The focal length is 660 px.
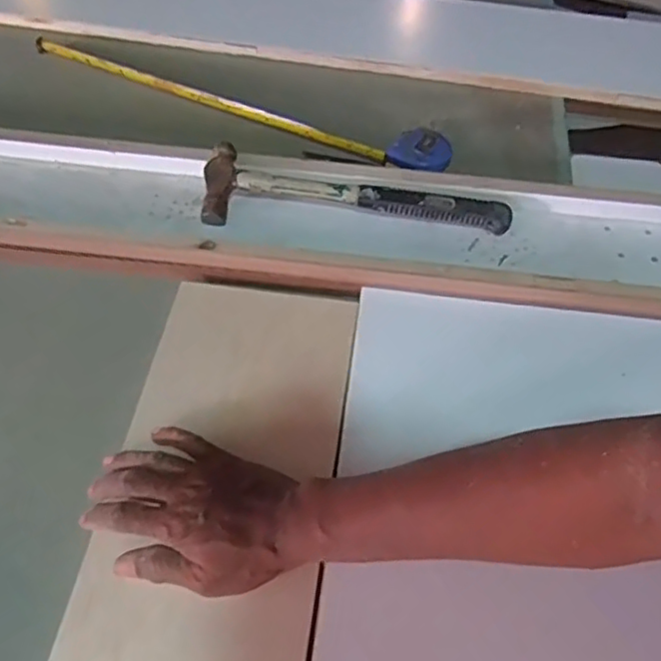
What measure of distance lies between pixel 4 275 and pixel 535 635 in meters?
0.564

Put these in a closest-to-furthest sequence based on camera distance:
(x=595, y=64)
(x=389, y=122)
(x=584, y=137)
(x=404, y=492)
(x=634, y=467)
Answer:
1. (x=634, y=467)
2. (x=404, y=492)
3. (x=389, y=122)
4. (x=595, y=64)
5. (x=584, y=137)

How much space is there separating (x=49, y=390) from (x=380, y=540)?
1.105 ft

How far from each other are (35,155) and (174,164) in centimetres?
15.9

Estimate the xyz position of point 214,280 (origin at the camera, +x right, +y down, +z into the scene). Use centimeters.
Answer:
(-11.5, -5.0, 65.1)

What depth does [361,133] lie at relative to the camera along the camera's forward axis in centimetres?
80.3

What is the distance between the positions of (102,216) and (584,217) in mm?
506

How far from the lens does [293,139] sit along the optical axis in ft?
2.601

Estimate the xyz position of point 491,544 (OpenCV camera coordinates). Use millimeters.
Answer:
(95, 127, 390)

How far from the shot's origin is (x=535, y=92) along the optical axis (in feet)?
2.754

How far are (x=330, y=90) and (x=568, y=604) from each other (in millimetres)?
652

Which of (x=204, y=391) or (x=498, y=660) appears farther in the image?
(x=204, y=391)

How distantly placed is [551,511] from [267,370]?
0.947 ft

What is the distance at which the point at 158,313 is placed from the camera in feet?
2.073

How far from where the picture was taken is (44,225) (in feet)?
2.176

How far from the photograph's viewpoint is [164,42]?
903 millimetres

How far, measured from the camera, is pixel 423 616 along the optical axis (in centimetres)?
48.3

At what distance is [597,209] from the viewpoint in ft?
2.245

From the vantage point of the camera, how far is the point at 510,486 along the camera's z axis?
0.369 meters

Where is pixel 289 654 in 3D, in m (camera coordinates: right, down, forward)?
(-0.028, 0.220, 0.447)

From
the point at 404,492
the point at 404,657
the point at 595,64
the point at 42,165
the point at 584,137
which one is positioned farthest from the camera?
the point at 584,137

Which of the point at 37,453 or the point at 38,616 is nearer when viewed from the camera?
the point at 38,616

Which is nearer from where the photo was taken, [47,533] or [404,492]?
[404,492]
